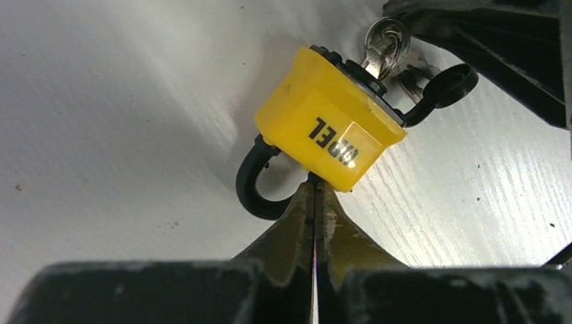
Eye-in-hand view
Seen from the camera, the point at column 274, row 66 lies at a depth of 151 mm.
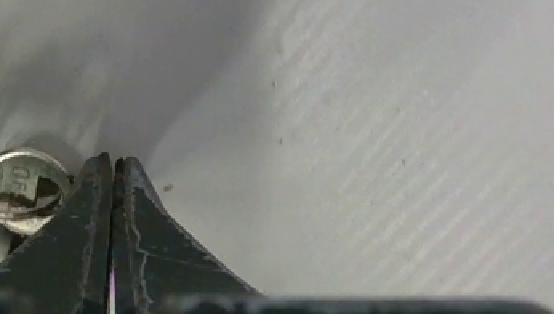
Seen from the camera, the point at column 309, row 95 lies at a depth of 150 mm.
